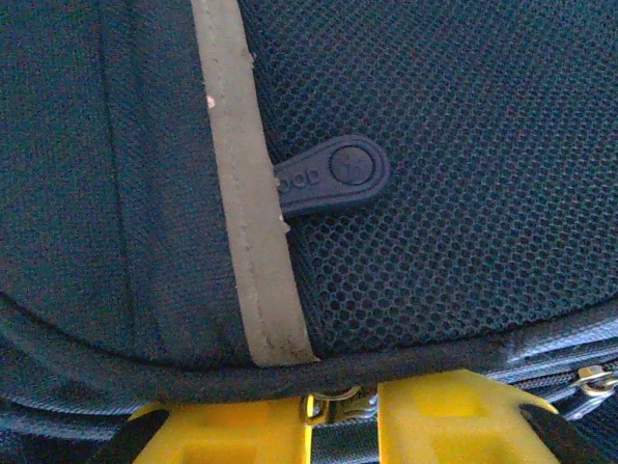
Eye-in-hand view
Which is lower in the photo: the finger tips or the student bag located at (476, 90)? In the photo, the finger tips appear lower than the student bag located at (476, 90).
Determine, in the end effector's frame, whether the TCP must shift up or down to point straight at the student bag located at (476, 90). For pointing at the student bag located at (476, 90), the required vertical shift in gripper coordinates is up.
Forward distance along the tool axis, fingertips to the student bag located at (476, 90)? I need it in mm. Approximately 45 mm.
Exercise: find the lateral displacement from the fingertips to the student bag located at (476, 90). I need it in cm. Estimate: 3.7 cm to the right.
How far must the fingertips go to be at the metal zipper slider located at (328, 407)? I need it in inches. About 0.4 in from the metal zipper slider located at (328, 407).
